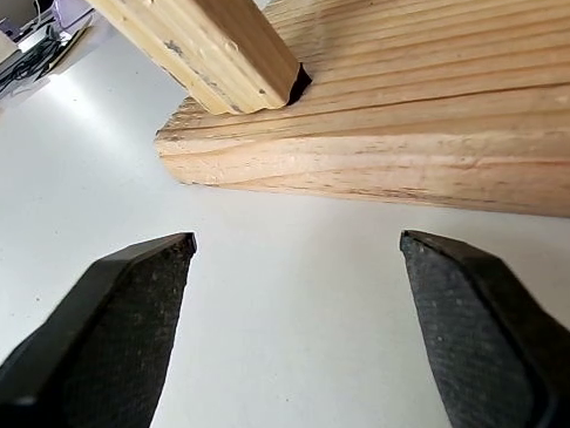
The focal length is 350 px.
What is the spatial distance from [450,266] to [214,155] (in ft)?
0.42

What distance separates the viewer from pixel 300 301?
0.12 metres

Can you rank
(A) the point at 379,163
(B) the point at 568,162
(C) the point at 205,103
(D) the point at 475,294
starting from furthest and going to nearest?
(C) the point at 205,103 > (A) the point at 379,163 > (B) the point at 568,162 > (D) the point at 475,294

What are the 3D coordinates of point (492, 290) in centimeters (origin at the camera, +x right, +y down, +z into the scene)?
(3.6, 1.3, 6.2)

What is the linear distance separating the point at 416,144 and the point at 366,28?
0.288 ft

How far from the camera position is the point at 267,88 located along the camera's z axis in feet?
0.49

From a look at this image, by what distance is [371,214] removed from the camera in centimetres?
13.5

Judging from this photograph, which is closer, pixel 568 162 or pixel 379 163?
pixel 568 162

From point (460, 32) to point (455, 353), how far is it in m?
0.12

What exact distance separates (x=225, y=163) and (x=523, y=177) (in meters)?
0.12

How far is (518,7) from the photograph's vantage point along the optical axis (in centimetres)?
12.7

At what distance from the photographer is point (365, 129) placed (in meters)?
0.12

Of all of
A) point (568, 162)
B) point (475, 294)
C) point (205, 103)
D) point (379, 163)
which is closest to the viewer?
point (475, 294)

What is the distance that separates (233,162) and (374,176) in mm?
69

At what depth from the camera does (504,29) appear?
12.3 centimetres

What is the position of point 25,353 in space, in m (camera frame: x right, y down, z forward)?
(-0.040, 0.022, 0.055)

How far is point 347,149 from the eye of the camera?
0.13 m

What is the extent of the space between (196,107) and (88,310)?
159 millimetres

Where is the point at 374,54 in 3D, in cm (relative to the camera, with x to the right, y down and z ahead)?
(3.8, -6.7, 15.1)

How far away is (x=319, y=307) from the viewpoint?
0.12 meters

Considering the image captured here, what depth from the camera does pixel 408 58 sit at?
0.14 m

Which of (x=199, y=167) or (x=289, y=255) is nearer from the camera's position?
(x=289, y=255)
